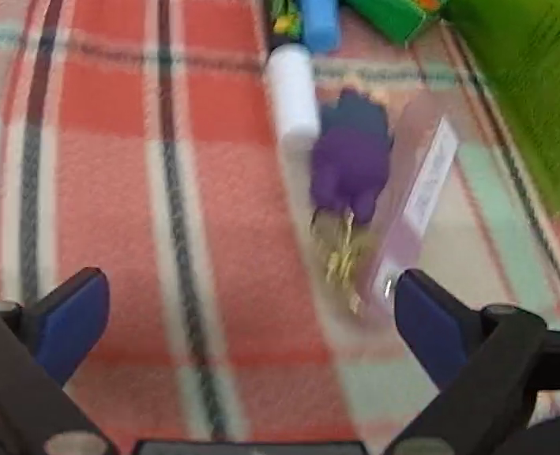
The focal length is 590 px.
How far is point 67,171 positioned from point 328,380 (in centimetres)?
10.7

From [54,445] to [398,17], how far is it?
0.228 m

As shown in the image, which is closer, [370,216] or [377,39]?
[370,216]

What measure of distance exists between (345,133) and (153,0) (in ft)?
0.354

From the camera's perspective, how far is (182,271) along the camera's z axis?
0.183 m

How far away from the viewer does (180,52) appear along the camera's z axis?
8.95 inches

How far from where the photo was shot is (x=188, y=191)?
19.8 cm

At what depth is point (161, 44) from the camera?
0.227 m

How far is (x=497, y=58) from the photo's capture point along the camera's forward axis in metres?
0.264

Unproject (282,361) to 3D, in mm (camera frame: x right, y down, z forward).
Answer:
(1, 41, 178)

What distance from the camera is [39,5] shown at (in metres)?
0.217

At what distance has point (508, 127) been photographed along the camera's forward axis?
26.0 cm

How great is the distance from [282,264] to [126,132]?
2.80 inches

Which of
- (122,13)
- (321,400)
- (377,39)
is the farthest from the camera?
(377,39)

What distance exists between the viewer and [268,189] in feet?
0.682

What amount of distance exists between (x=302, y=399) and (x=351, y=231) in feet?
0.189

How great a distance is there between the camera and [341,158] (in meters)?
0.197

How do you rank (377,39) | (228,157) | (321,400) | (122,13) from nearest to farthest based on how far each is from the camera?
(321,400), (228,157), (122,13), (377,39)

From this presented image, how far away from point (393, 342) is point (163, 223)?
0.085 meters

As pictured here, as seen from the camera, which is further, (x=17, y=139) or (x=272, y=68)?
(x=272, y=68)

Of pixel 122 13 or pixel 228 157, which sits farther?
pixel 122 13

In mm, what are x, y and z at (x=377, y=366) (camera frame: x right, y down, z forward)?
(31, 45, 185)

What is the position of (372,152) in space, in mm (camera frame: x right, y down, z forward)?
(31, -25, 197)
